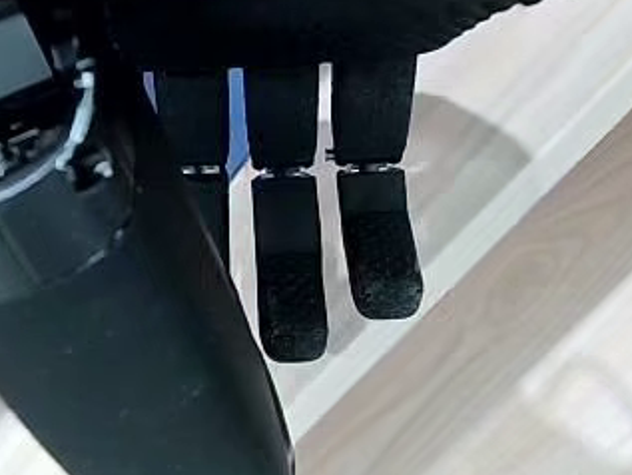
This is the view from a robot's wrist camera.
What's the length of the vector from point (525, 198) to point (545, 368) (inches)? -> 14.0 inches
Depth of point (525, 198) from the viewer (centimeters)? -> 18.8 centimeters
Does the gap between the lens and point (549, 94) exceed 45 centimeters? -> no
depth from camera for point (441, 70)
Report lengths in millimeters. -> 209 millimeters
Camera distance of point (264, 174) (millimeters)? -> 149 millimeters
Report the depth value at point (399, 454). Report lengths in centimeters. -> 51.8 centimeters
